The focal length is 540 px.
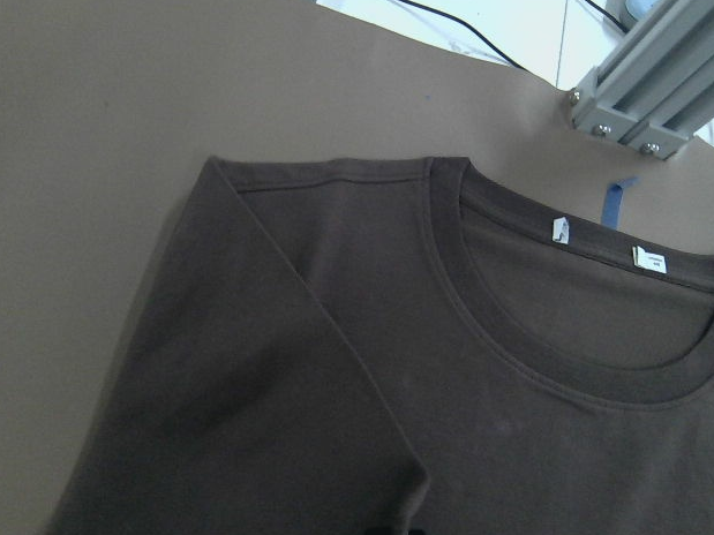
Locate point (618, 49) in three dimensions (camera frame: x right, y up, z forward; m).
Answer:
(0.144, 0.120, 0.295)

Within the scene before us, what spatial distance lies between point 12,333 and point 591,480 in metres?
0.26

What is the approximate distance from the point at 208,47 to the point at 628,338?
0.909ft

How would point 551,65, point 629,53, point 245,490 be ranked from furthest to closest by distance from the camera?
point 551,65 → point 629,53 → point 245,490

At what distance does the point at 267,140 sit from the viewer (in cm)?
28.4

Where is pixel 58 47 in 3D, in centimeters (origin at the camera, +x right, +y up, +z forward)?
(-15.5, 11.4, 27.9)

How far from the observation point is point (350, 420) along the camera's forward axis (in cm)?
23.2

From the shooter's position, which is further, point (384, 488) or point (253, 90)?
point (253, 90)

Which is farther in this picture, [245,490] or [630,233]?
[630,233]

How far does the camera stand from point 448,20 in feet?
1.63

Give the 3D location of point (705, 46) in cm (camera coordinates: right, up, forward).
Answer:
(16.8, 10.7, 25.8)

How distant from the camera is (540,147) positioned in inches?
12.61

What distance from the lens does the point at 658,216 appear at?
319mm

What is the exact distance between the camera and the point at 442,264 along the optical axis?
0.907ft

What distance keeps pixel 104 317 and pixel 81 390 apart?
32 mm

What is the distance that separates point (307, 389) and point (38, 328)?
0.380 feet

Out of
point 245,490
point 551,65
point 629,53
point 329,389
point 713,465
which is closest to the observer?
point 245,490

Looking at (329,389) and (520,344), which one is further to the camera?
(520,344)

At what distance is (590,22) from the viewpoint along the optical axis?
1.761ft

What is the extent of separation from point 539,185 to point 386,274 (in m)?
0.11

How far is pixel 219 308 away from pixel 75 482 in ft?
0.29

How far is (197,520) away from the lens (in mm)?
208

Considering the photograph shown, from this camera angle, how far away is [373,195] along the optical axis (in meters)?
0.28
